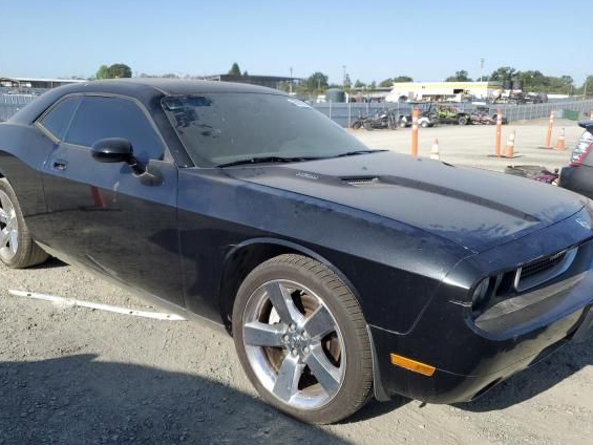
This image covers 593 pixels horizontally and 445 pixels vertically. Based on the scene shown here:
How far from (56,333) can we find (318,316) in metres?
1.91

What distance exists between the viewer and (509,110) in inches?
1609

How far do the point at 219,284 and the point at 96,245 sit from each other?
113 centimetres

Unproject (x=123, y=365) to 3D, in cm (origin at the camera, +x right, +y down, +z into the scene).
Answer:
(-95, 78, 299)

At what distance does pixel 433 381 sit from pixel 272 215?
0.97m

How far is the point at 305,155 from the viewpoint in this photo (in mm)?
3348

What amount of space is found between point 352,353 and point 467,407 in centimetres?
82

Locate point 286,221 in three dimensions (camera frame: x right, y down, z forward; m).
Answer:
(-0.05, 0.00, 2.42)

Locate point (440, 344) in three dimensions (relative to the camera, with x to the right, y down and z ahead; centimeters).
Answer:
(53, 45, 205)

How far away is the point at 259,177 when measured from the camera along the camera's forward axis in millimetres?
2754

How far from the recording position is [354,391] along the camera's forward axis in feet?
7.50

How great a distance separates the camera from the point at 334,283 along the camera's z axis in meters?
2.27

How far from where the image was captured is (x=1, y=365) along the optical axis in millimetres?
2977

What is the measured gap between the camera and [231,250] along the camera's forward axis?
103 inches

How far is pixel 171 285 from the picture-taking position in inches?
118

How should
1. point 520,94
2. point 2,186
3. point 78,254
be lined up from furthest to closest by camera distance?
point 520,94, point 2,186, point 78,254

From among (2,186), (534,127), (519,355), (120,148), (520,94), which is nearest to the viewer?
(519,355)

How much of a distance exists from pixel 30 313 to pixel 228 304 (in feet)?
5.60

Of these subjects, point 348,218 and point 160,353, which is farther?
point 160,353

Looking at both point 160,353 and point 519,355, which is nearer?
point 519,355

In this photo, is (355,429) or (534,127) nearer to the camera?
(355,429)

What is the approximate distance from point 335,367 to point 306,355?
147 mm

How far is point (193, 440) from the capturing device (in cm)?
236
